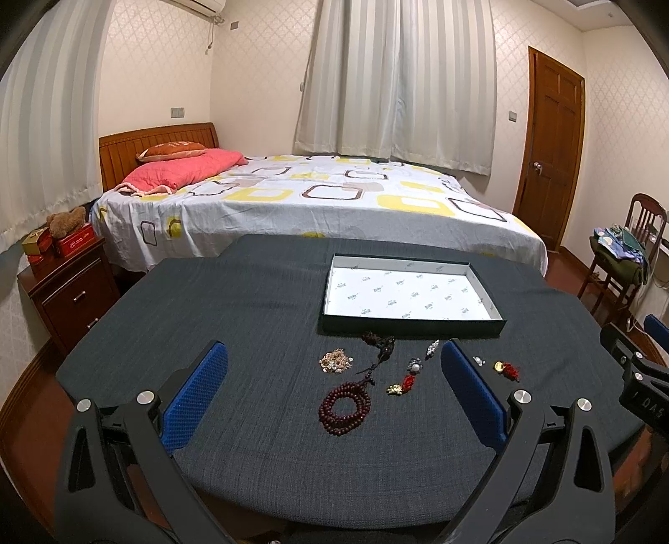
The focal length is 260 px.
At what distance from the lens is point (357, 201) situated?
83.6 cm

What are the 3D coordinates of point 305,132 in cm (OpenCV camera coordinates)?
(-23.6, -112.1, 189.2)

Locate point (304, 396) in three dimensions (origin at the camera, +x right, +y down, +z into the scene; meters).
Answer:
(-0.039, 0.161, 0.300)

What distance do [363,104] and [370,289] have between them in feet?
5.855

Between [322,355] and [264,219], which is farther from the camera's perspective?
[264,219]

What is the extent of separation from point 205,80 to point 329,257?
228.7cm

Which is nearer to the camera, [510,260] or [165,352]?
[165,352]

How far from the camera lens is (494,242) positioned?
0.722 m

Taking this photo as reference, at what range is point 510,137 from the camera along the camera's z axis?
5.434 ft

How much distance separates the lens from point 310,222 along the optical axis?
78.7 centimetres

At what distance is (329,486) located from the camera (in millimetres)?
198

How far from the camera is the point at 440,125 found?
1680mm

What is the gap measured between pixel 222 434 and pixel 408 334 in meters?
0.311

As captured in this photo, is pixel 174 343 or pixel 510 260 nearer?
pixel 174 343

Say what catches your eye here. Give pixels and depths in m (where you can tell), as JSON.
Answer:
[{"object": "round table", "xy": [251, 318], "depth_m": 0.423}, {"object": "nightstand", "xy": [71, 288]}, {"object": "bed", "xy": [318, 201], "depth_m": 0.831}, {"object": "dark red bead bracelet", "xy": [345, 407]}, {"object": "empty shallow box", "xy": [412, 271], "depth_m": 0.571}]

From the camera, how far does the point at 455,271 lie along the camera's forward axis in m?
0.563

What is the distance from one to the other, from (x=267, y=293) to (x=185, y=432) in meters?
0.428

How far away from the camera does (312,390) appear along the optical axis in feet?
1.013
